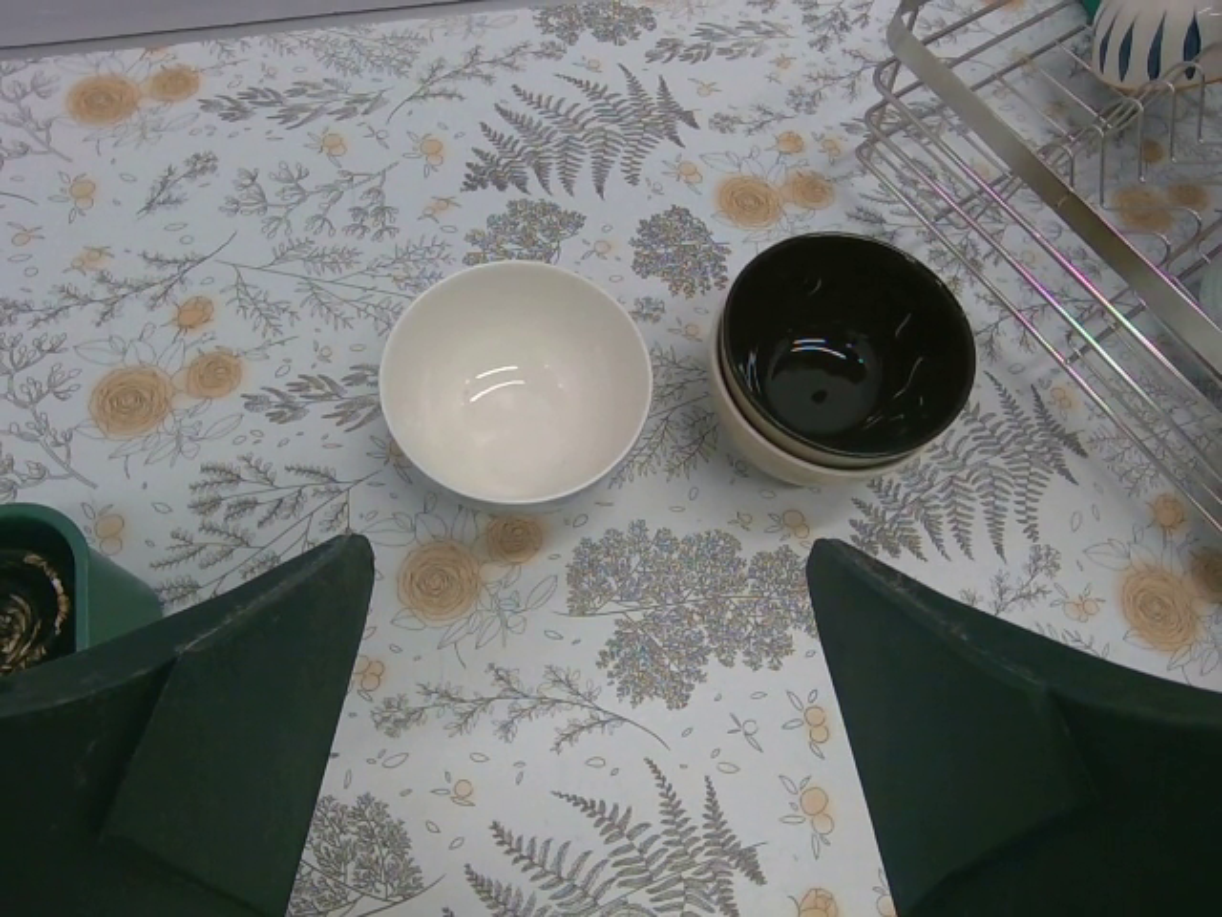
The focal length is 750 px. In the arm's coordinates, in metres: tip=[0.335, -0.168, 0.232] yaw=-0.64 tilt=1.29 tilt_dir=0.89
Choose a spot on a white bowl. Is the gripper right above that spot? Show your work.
White bowl: at (516, 381)
Spot straight below the gripper: (538, 689)
Error right in the picture ≈ -0.017 m
Error up in the picture ≈ 0.144 m
Picture right, in the arm's axes = (cos(yaw), sin(yaw)) = (cos(-0.64), sin(-0.64)) = (0.802, -0.597)
Picture up, in the arm's axes = (-sin(yaw), cos(yaw)) = (0.597, 0.802)
Move = error right × picture right + error up × picture up = -0.017 × (0.802, -0.597) + 0.144 × (0.597, 0.802) = (0.072, 0.126) m
Target = tip + move = (0.335, -0.168) + (0.072, 0.126) = (0.407, -0.042) m
Length of the move = √(0.072² + 0.126²) = 0.145 m
Lined up (within 0.02 m)? 0.145 ≥ 0.02, so no
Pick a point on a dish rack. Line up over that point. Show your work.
Dish rack: at (1066, 190)
Spot straight below the gripper: (538, 689)
Error right in the picture ≈ 0.221 m
Error up in the picture ≈ 0.202 m
Picture right, in the arm's axes = (cos(yaw), sin(yaw)) = (cos(-0.64), sin(-0.64)) = (0.802, -0.597)
Picture up, in the arm's axes = (-sin(yaw), cos(yaw)) = (0.597, 0.802)
Move = error right × picture right + error up × picture up = 0.221 × (0.802, -0.597) + 0.202 × (0.597, 0.802) = (0.298, 0.030) m
Target = tip + move = (0.335, -0.168) + (0.298, 0.030) = (0.633, -0.138) m
Length of the move = √(0.298² + 0.030²) = 0.300 m
Already lined up (within 0.02 m)? 0.300 ≥ 0.02, so no
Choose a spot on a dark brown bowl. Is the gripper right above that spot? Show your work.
Dark brown bowl: at (846, 342)
Spot straight below the gripper: (538, 689)
Error right in the picture ≈ 0.144 m
Error up in the picture ≈ 0.160 m
Picture right, in the arm's axes = (cos(yaw), sin(yaw)) = (cos(-0.64), sin(-0.64)) = (0.802, -0.597)
Picture up, in the arm's axes = (-sin(yaw), cos(yaw)) = (0.597, 0.802)
Move = error right × picture right + error up × picture up = 0.144 × (0.802, -0.597) + 0.160 × (0.597, 0.802) = (0.211, 0.042) m
Target = tip + move = (0.335, -0.168) + (0.211, 0.042) = (0.546, -0.126) m
Length of the move = √(0.211² + 0.042²) = 0.215 m
Lined up (within 0.02 m)? 0.215 ≥ 0.02, so no
